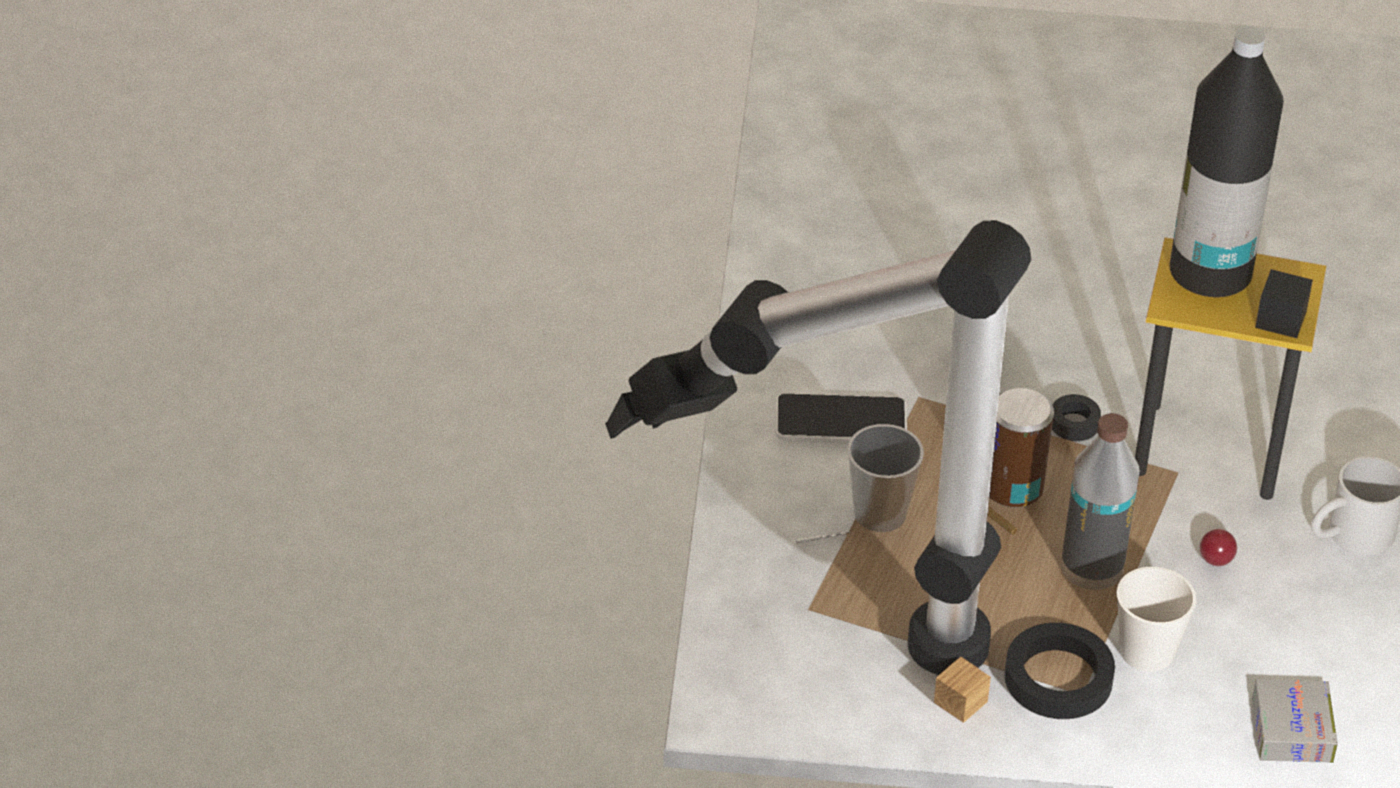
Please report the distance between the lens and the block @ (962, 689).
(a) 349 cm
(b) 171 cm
(a)
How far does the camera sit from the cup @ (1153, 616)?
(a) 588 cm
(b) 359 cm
(b)
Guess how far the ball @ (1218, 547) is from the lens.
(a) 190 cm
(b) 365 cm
(b)
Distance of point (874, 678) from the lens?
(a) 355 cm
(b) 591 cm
(a)
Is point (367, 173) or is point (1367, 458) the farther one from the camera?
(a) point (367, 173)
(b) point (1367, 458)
(a)
